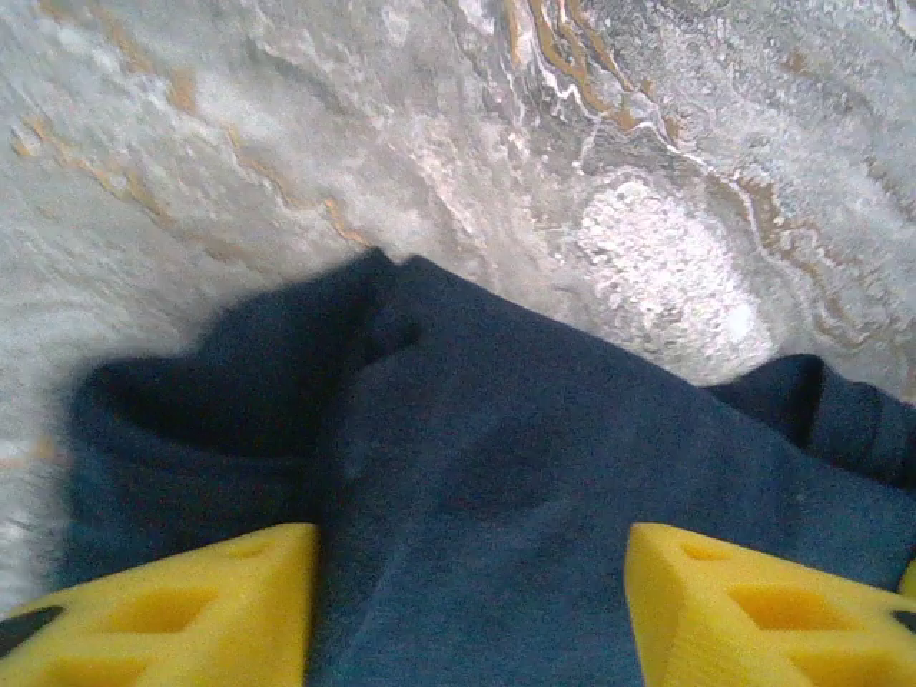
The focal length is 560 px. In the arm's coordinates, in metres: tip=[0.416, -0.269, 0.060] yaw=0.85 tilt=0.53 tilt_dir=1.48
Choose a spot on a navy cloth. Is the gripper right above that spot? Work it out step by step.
Navy cloth: at (475, 450)
Going straight down, the gripper lands at: (433, 512)
Gap right in the image ~ 0.010 m
Gap up in the image ~ 0.010 m
Image right, in the arm's axes = (cos(yaw), sin(yaw)) = (cos(0.85), sin(0.85)) = (0.660, 0.751)
Image up, in the arm's axes = (-sin(yaw), cos(yaw)) = (-0.751, 0.660)
Move = gap right * image right + gap up * image up = 0.010 * (0.660, 0.751) + 0.010 * (-0.751, 0.660) = (-0.001, 0.014) m
Goal = tip + move = (0.416, -0.269) + (-0.001, 0.014) = (0.415, -0.255) m
Distance to move = sqrt((-0.001)**2 + 0.014**2) = 0.014 m
Lined up (within 0.02 m)? 0.014 < 0.02, so yes
